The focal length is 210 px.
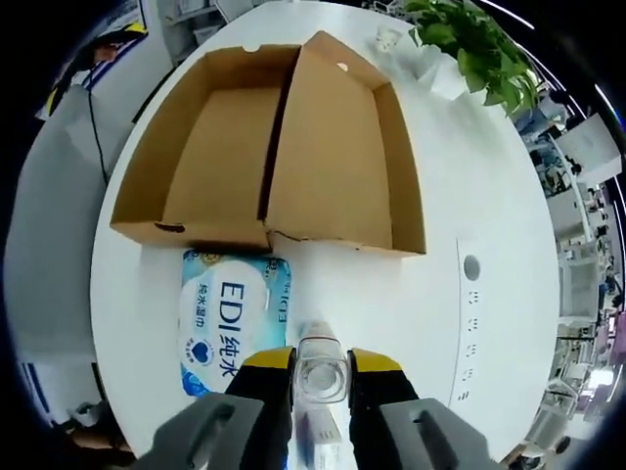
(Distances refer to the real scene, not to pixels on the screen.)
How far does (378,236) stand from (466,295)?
177mm

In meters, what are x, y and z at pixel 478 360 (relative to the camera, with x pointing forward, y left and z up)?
(0.235, -0.262, -0.181)

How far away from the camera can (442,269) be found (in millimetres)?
248

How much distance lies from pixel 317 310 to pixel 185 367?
14.4cm

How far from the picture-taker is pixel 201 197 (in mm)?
210

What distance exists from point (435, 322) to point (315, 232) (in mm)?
205

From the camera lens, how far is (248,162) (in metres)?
0.228

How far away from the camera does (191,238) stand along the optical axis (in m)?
0.149

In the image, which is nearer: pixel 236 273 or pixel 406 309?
pixel 236 273

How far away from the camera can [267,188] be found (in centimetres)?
22.6

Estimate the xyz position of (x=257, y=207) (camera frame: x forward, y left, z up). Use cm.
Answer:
(22.0, 7.2, 5.1)

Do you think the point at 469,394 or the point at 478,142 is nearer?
the point at 469,394

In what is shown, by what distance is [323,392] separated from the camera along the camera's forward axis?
0.082 metres

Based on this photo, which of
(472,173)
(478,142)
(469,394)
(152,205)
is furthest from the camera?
(478,142)

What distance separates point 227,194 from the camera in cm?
21.6

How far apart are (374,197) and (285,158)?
0.384 feet

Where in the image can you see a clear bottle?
(321,370)

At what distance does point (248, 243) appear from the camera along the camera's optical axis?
16.1cm
